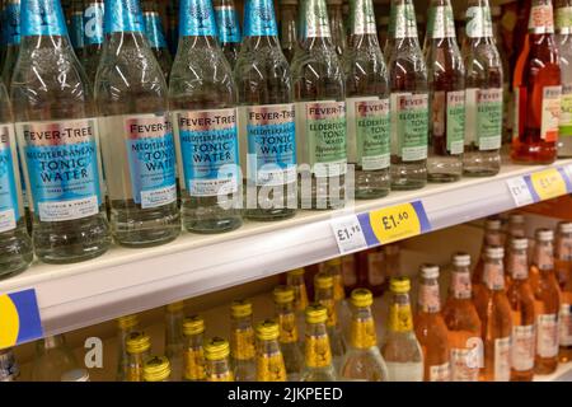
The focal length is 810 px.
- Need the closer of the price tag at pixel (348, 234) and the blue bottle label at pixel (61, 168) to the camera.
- the blue bottle label
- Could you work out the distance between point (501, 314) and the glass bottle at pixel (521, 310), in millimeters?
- approx. 44 mm
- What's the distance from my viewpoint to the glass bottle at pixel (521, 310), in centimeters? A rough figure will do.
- approx. 121 cm
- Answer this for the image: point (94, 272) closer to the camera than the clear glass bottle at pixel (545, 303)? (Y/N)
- Y
